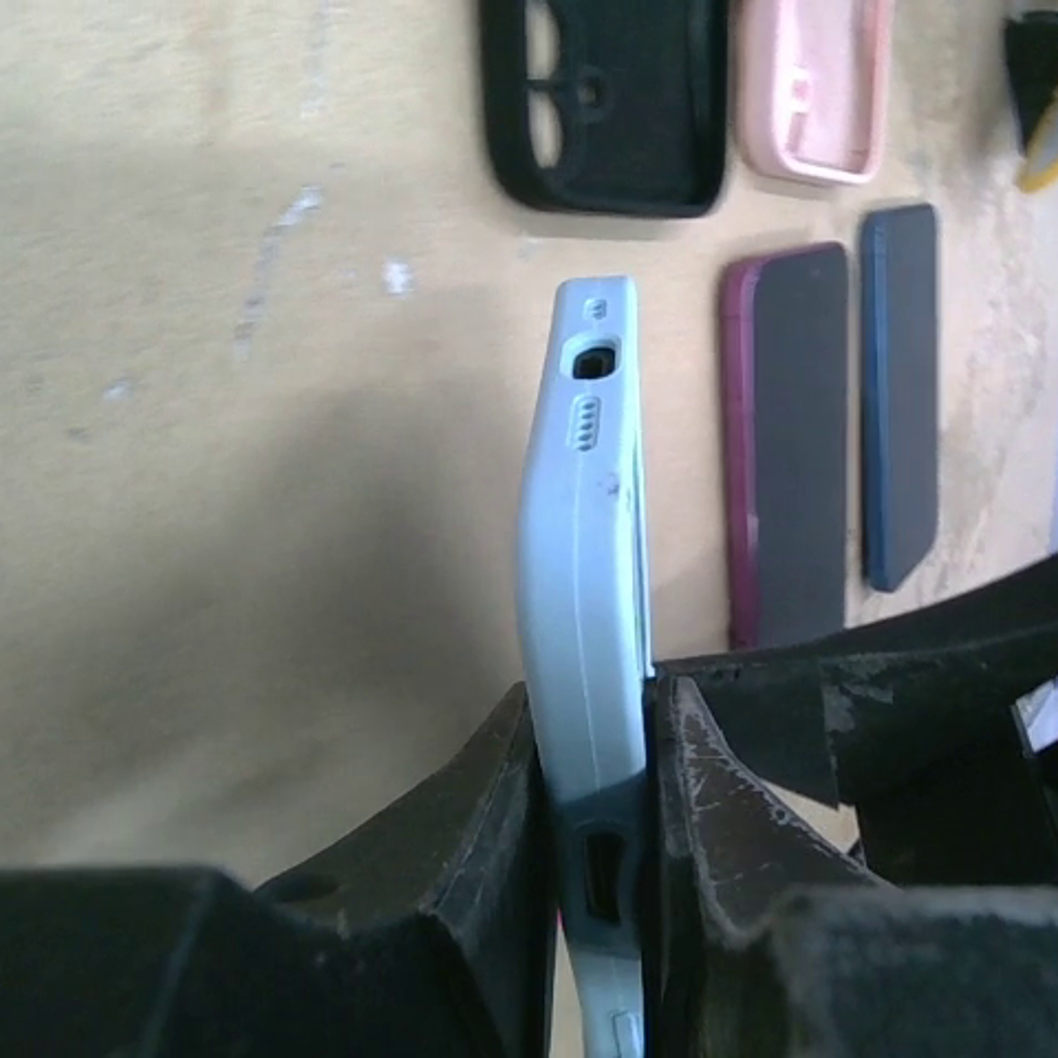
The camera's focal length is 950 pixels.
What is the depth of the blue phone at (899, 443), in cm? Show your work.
Actual size ≈ 14.6 cm
Edge pixels: (899, 208), (899, 587)
Size in pixels = 587 − 208 = 379 px
Depth = focal length × actual size / size in pixels = 950 × 14.6 / 379 = 36.6 cm
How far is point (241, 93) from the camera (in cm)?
13.6
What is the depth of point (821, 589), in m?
0.322
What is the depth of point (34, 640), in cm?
12.2
